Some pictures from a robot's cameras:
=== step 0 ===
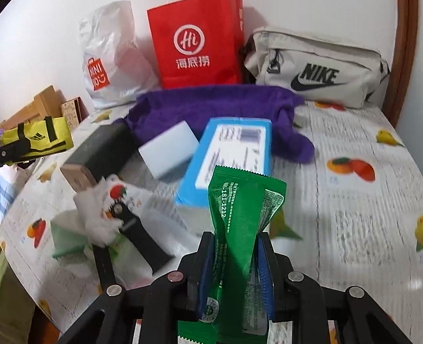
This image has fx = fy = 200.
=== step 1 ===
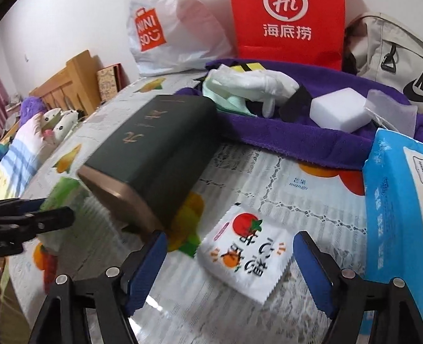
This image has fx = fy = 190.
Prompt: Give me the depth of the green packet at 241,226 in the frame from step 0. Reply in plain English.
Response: It's 4.3 in away.

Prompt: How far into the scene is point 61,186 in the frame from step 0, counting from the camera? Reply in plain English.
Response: Roughly 13.0 in.

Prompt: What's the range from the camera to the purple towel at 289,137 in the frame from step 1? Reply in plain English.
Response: Somewhere near 6.5 in.

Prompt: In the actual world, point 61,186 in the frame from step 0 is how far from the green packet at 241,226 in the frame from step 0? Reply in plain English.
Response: Straight line: 15.5 in.

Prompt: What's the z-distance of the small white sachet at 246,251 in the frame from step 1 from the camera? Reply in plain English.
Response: The small white sachet at 246,251 in the frame from step 1 sits about 5.0 in away.

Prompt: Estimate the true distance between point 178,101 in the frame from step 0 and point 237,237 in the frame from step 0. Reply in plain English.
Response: Around 17.5 in, point to point.

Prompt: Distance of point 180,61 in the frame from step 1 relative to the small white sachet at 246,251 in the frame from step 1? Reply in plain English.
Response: About 15.6 in, straight-line.

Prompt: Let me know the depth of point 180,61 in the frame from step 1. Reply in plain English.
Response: The camera is 14.7 in from point 180,61 in the frame from step 1.

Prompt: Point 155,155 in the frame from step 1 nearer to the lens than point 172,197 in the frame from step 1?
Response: Yes

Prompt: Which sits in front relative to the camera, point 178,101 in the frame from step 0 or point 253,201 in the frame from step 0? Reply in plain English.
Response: Point 253,201 in the frame from step 0 is the nearer one.

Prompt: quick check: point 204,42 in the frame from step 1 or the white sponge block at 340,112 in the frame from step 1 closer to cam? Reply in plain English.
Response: That's the white sponge block at 340,112 in the frame from step 1.

